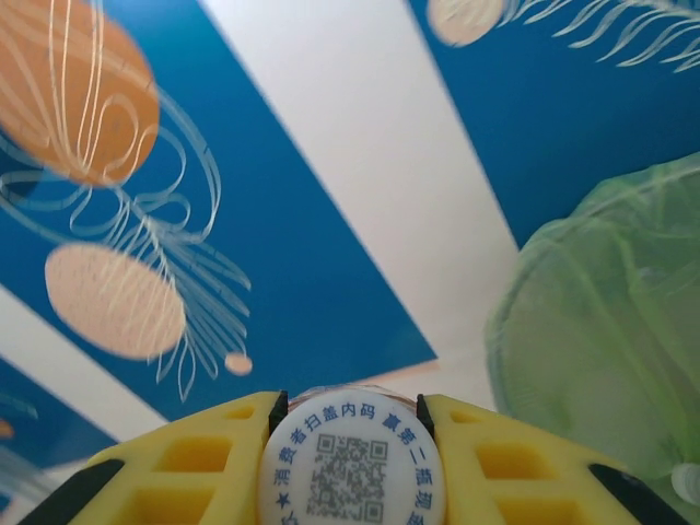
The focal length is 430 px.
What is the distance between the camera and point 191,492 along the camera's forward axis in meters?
0.059

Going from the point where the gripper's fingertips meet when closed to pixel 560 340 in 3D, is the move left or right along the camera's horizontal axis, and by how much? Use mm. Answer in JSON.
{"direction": "right", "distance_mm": 148}

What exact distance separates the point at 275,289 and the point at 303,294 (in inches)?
1.20

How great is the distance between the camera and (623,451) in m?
0.355

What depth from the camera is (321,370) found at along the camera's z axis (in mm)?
515

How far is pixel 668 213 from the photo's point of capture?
28.8cm

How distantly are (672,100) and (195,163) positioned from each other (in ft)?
1.219

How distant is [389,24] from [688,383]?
354mm

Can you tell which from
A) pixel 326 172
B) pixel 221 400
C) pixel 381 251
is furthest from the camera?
pixel 221 400

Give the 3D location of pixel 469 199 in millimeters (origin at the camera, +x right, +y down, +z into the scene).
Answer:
(103, -53, 364)

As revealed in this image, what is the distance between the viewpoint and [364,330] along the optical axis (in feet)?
1.535

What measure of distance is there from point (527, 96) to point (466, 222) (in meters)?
0.111

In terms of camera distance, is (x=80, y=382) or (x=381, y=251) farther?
(x=80, y=382)

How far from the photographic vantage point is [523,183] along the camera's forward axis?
1.147ft

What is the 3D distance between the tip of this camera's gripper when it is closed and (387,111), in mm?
281

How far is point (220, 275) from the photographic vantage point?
447 mm

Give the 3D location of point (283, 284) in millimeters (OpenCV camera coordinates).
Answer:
(-66, 23, 444)

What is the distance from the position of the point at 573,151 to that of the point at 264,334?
35.6cm

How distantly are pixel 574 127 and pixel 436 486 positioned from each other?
0.326 metres

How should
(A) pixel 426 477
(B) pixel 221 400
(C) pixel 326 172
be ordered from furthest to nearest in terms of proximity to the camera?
(B) pixel 221 400
(C) pixel 326 172
(A) pixel 426 477

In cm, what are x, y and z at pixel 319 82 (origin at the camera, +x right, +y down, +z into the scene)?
(-2.1, -13.6, 32.3)

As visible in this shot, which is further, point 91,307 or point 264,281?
point 91,307

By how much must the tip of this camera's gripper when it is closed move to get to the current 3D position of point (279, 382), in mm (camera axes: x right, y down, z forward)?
(-87, 116, 444)

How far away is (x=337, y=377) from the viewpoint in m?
0.519

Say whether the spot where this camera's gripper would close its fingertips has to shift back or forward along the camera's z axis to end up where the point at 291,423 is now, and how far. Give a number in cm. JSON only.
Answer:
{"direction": "back", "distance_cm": 2.2}

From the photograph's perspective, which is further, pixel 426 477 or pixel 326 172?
pixel 326 172

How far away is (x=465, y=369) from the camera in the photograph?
48.4 centimetres
